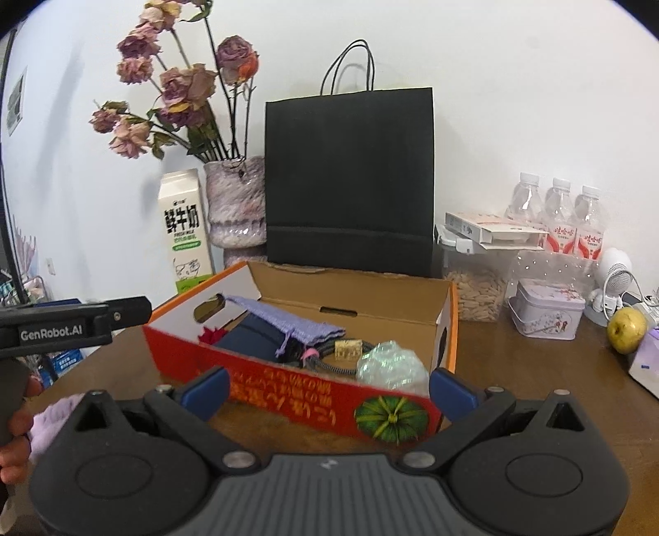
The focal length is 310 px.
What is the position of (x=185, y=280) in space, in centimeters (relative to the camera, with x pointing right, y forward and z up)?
(-25.5, 49.0, 2.8)

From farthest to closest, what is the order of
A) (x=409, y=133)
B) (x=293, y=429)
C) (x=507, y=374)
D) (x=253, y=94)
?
1. (x=253, y=94)
2. (x=409, y=133)
3. (x=507, y=374)
4. (x=293, y=429)

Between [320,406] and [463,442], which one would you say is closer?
[463,442]

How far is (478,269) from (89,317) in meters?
0.429

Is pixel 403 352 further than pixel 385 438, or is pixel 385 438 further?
pixel 403 352

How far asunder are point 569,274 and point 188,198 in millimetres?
640

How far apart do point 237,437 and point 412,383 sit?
0.163 m

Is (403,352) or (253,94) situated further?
(253,94)

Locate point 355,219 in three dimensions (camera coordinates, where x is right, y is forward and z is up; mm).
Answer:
(34, 415, 107)

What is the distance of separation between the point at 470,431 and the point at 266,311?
0.322 metres

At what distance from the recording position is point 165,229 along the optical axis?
44.8 cm

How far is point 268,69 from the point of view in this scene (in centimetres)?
44.9

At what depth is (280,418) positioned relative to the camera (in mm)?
271

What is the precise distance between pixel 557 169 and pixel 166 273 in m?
0.905

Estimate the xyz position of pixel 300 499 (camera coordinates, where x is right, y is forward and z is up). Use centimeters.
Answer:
(-0.5, 4.5, -3.5)

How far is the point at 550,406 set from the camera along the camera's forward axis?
69 mm

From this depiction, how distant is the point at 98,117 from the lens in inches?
14.43

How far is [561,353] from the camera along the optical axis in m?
0.327

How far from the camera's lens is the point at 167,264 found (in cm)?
71.7

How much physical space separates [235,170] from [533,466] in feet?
1.587

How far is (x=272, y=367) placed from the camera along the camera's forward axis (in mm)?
238

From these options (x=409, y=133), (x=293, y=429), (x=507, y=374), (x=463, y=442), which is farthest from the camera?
(x=409, y=133)

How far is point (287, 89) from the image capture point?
0.459m
